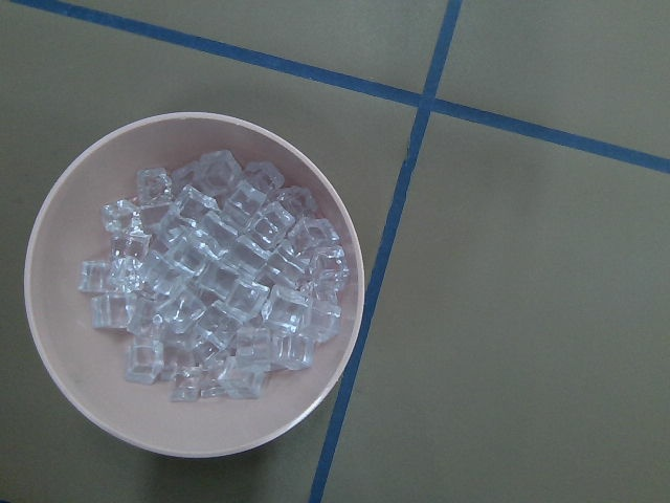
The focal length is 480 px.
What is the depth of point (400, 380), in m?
0.374
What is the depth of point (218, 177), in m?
0.327
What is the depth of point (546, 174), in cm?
36.5
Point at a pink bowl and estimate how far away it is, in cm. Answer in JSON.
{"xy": [82, 356], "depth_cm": 31.5}
